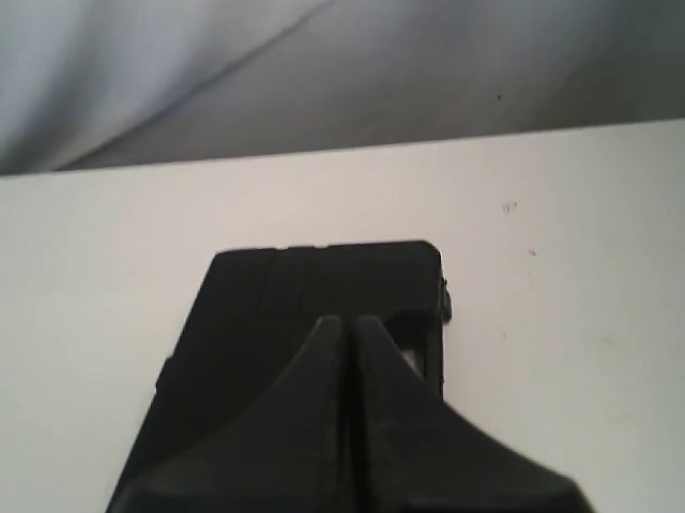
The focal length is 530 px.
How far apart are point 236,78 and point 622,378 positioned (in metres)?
0.79

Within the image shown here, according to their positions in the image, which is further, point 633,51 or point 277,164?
point 633,51

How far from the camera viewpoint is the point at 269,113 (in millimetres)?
997

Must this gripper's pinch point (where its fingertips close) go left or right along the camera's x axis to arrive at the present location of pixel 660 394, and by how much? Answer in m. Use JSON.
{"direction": "right", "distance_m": 0.232}

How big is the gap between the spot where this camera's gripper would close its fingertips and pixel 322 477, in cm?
6.4

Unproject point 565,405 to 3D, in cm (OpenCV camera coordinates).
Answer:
(16.7, 12.7, 39.7)

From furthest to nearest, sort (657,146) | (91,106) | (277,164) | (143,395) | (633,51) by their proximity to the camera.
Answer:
(91,106)
(633,51)
(277,164)
(657,146)
(143,395)

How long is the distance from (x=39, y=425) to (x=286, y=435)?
1.665ft

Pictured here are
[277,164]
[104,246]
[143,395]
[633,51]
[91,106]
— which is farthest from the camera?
[91,106]

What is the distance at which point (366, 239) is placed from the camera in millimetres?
566

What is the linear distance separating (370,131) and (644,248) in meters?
0.60

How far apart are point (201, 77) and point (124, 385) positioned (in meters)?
0.63

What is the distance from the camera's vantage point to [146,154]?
110.1cm

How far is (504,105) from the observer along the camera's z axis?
94.2 centimetres

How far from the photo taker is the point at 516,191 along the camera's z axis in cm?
57.2

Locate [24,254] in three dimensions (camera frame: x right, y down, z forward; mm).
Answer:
(-398, 24, 668)

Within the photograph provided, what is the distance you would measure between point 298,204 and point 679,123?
1.453ft

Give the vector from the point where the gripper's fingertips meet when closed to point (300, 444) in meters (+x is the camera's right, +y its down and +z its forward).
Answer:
(-0.007, -0.008, -0.055)

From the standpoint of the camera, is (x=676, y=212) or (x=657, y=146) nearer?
(x=676, y=212)

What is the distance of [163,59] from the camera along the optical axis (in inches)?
37.03

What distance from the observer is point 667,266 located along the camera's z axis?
467mm

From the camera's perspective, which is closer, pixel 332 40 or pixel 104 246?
pixel 104 246

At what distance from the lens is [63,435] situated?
0.46 meters

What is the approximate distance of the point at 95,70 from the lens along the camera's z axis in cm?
97.0

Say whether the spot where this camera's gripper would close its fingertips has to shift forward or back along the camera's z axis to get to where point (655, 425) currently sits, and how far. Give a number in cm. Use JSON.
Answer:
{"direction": "forward", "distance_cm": 25.5}

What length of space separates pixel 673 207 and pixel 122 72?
0.89m

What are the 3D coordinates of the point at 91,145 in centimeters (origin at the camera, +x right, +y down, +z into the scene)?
(-51.7, -18.6, 109.9)
